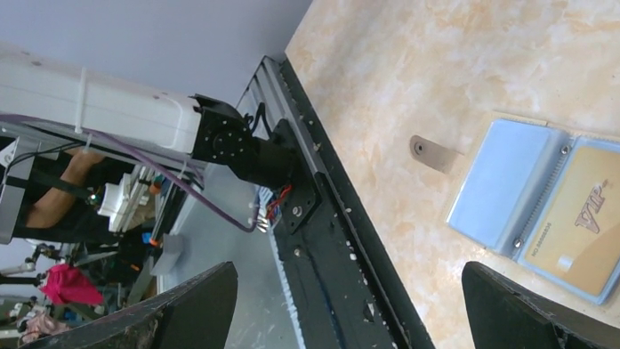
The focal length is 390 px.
[request] fingertips to the gold card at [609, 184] under 3.8 inches? (yes/no)
[reply] No
